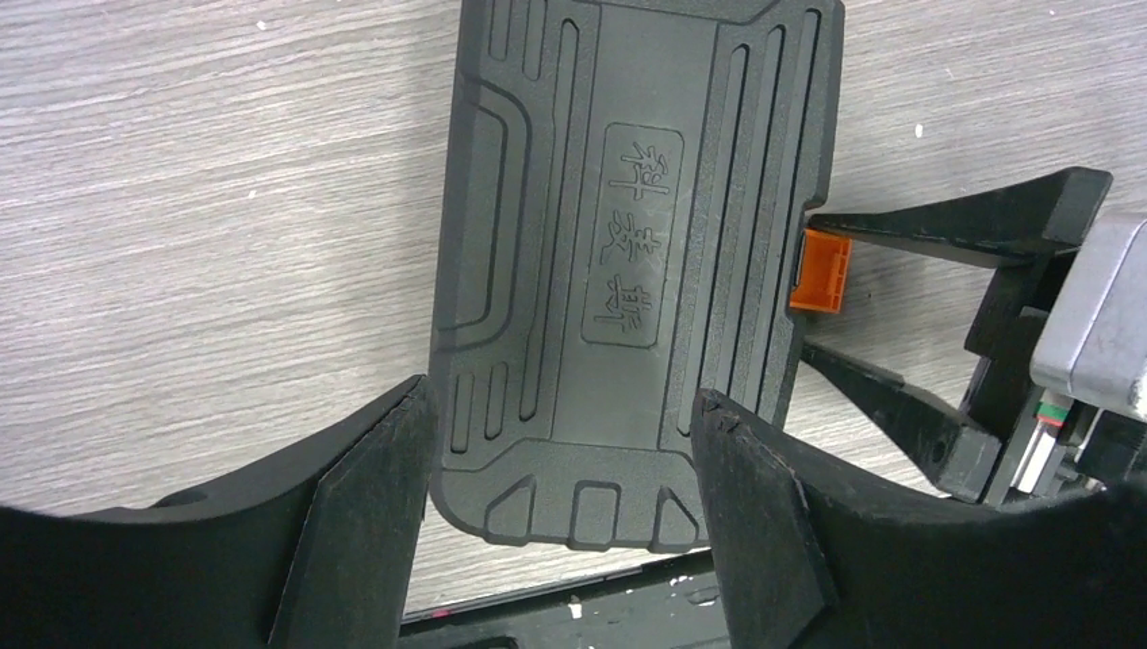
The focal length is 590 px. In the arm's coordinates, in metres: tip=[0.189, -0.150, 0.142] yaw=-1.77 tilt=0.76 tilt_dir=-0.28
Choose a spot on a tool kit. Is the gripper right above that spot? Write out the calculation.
Tool kit: at (622, 244)
Going straight down, the gripper lands at: (550, 355)
Gap right in the image ≈ 0.026 m
Gap up in the image ≈ 0.041 m
Image right, in the arm's axes = (cos(yaw), sin(yaw)) = (cos(-1.77), sin(-1.77)) = (-0.198, -0.980)
Image up, in the arm's axes = (-sin(yaw), cos(yaw)) = (0.980, -0.198)
Move = gap right × image right + gap up × image up = 0.026 × (-0.198, -0.980) + 0.041 × (0.980, -0.198) = (0.035, -0.034) m
Goal = tip + move = (0.189, -0.150) + (0.035, -0.034) = (0.224, -0.184) m
Distance to move = √(0.035² + (-0.034)²) = 0.049 m
Lined up (within 0.02 m)? 0.049 ≥ 0.02, so no
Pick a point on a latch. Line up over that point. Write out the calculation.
Latch: at (818, 271)
Going straight down, the gripper lands at: (550, 355)
Gap right in the image ≈ 0.107 m
Gap up in the image ≈ 0.031 m
Image right, in the arm's axes = (cos(yaw), sin(yaw)) = (cos(-1.77), sin(-1.77)) = (-0.198, -0.980)
Image up, in the arm's axes = (-sin(yaw), cos(yaw)) = (0.980, -0.198)
Move = gap right × image right + gap up × image up = 0.107 × (-0.198, -0.980) + 0.031 × (0.980, -0.198) = (0.009, -0.111) m
Goal = tip + move = (0.189, -0.150) + (0.009, -0.111) = (0.198, -0.261) m
Distance to move = √(0.009² + (-0.111)²) = 0.111 m
Already lined up (within 0.02 m)? 0.111 ≥ 0.02, so no
